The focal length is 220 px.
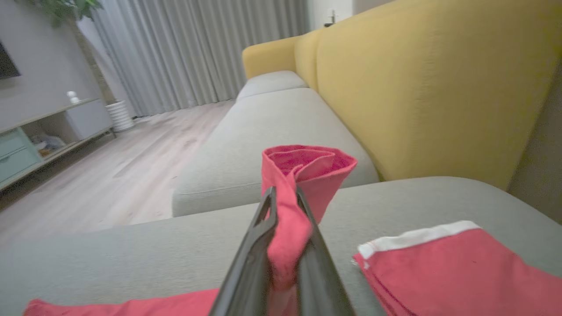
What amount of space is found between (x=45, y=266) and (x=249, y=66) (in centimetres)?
262.9

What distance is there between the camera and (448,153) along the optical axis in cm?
46.4

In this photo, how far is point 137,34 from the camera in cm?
296.7

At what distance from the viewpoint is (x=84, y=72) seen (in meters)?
2.638

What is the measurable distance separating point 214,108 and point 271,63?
1.049 m

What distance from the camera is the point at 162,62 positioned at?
3.153 m

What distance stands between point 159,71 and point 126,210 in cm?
287.6

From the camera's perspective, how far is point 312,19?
106.33 inches

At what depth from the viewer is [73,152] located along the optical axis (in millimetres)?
2440

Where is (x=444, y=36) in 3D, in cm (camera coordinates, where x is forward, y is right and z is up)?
(37.1, 29.0, 24.8)

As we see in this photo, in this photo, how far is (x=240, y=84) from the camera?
333.5 centimetres

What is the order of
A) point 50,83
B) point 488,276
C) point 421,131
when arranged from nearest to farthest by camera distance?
point 488,276 → point 421,131 → point 50,83

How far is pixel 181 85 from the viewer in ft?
10.900

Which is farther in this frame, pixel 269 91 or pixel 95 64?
pixel 95 64

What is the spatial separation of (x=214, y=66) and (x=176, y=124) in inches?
46.78

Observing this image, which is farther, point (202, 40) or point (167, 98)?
point (167, 98)

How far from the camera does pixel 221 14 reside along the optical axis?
2.893 metres

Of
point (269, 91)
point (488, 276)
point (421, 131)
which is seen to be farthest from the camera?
point (269, 91)

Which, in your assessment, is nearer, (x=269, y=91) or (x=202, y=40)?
(x=269, y=91)

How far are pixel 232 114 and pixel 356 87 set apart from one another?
1.984 ft

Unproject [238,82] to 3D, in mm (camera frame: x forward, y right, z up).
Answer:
(3322, -668, 1428)

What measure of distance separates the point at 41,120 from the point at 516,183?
133.51 inches

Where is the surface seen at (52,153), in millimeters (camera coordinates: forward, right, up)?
(1940, -2150, 207)
